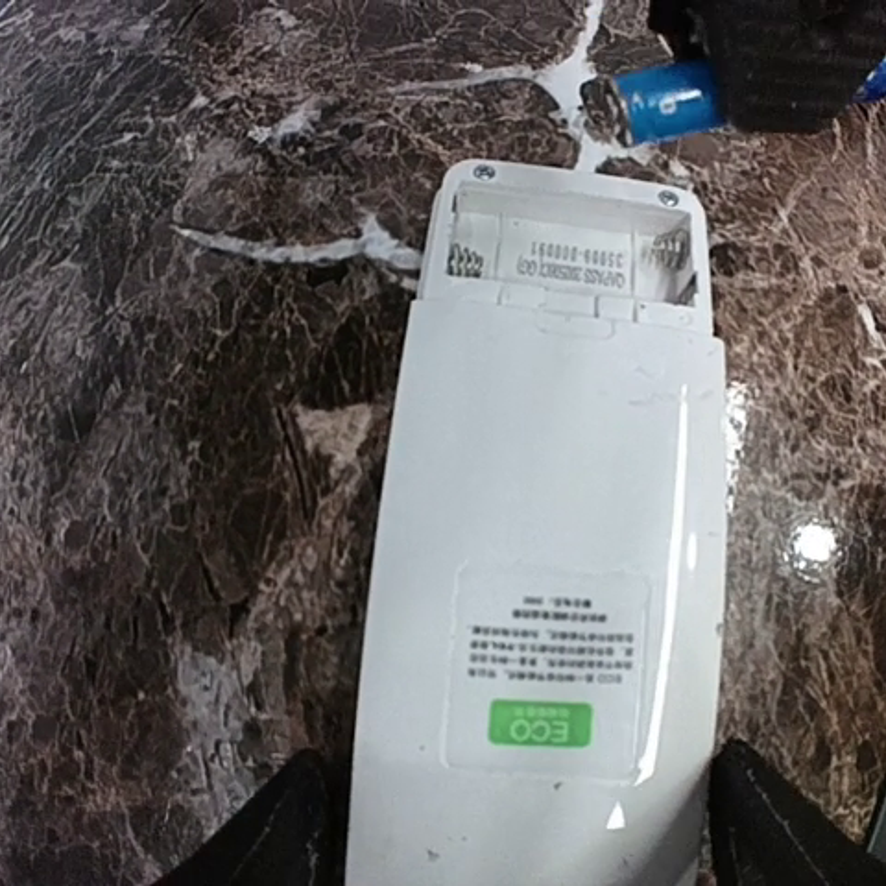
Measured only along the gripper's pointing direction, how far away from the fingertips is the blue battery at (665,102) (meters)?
0.02 m
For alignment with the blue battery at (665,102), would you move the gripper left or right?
right
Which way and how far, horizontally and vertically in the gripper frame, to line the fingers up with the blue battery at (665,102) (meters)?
0.02 m to the right, then 0.10 m up
